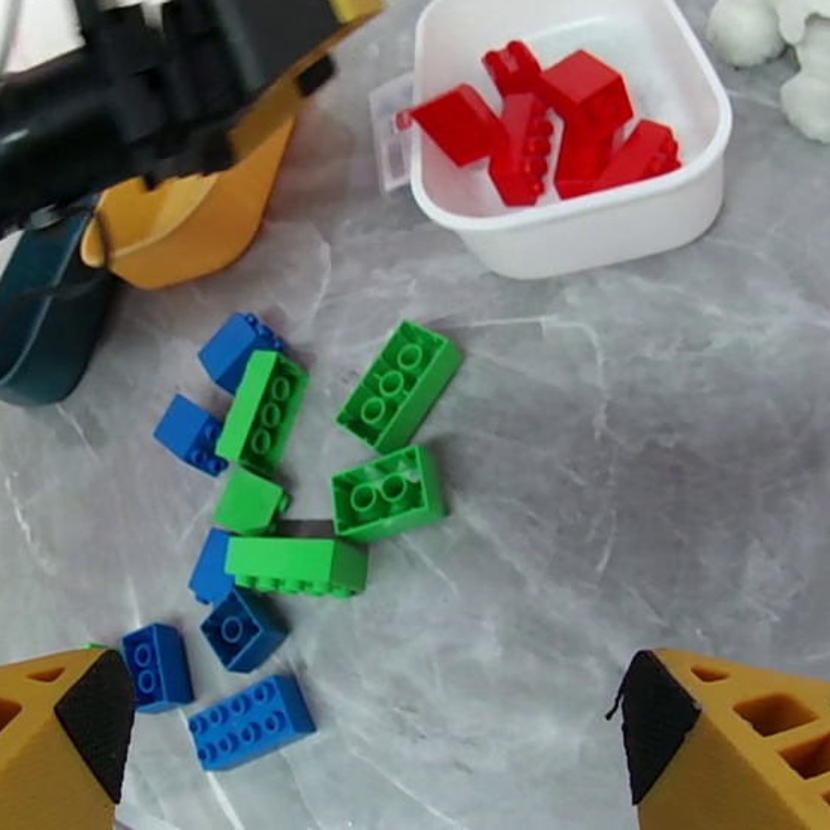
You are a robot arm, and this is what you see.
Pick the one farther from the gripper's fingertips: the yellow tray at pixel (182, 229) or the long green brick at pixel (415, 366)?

yellow tray

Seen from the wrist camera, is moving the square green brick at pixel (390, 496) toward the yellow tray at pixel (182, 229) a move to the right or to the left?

left

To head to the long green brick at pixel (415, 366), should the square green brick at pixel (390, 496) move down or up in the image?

up

